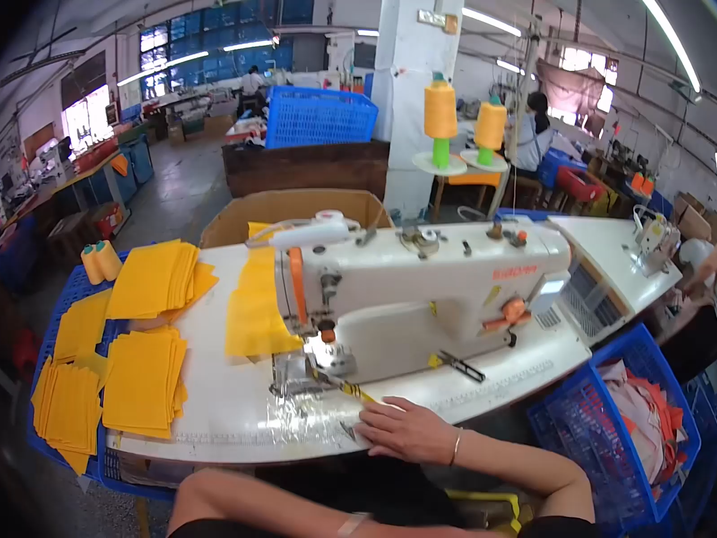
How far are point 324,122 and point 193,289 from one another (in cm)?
112.8

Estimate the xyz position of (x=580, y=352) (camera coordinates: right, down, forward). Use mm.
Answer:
(505, 193, 459)

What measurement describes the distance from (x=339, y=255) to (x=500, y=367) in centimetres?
38.0

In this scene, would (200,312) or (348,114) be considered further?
(348,114)

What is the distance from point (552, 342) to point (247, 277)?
70.2 cm

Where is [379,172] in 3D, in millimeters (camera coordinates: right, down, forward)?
(123, -577, 1572)

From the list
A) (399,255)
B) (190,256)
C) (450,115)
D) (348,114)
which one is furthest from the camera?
(348,114)

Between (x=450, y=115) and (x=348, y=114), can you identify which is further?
(x=348, y=114)

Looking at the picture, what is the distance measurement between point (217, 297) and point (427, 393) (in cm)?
46.8

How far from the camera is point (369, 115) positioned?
1350 mm

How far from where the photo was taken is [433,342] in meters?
0.492

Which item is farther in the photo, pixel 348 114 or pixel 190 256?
pixel 348 114

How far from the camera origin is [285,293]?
0.329m

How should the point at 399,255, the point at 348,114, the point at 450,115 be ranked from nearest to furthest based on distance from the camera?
the point at 399,255, the point at 450,115, the point at 348,114

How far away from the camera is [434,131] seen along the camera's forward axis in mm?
495

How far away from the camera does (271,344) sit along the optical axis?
47.7 centimetres

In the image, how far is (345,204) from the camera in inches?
43.61

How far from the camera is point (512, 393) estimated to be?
41.2 centimetres

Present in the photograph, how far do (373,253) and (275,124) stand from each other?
1272 millimetres

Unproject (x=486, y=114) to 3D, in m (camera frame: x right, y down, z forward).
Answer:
(0.279, -0.348, 0.498)

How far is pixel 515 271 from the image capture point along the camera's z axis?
1.257ft

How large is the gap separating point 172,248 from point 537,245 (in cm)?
74.1

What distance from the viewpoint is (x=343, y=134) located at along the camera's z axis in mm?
1402
